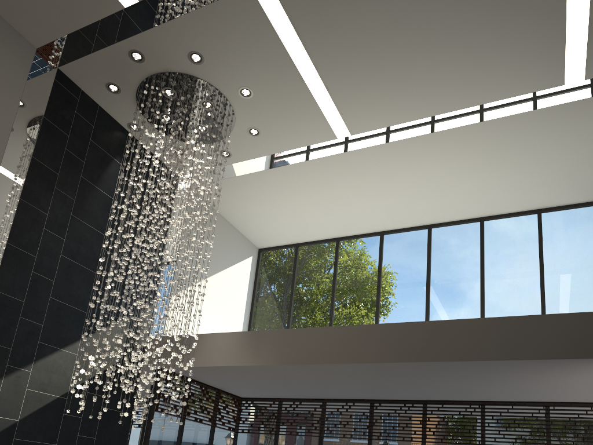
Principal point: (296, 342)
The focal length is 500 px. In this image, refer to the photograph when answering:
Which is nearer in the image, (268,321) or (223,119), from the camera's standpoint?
(223,119)

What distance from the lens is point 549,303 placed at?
7.54 meters

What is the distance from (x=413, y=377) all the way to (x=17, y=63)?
6000mm

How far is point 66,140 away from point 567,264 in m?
7.25

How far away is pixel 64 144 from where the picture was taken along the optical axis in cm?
621

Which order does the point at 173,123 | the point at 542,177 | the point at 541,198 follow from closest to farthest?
1. the point at 173,123
2. the point at 542,177
3. the point at 541,198

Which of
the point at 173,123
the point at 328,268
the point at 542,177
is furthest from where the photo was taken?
the point at 328,268

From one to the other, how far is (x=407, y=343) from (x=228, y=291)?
439cm

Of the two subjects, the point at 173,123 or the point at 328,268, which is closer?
the point at 173,123

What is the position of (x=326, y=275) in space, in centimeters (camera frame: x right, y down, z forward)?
(56, -127, 945)

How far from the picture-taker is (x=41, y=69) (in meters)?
5.97

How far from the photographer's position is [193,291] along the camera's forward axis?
6107mm

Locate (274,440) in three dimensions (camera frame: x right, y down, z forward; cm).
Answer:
(-40, 174, 888)

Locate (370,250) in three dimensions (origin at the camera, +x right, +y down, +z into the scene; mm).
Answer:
(1360, -1703, 9198)

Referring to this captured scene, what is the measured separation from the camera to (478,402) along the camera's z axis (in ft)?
24.8

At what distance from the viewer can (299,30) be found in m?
5.34

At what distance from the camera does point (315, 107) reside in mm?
6377

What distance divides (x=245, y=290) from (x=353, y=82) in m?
4.74

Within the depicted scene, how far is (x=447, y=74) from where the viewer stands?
5683 mm

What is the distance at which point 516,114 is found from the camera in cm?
615

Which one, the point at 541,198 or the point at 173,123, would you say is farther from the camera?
the point at 541,198

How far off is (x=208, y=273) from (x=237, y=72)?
3.57 m

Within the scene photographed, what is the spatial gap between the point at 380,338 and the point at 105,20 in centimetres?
469
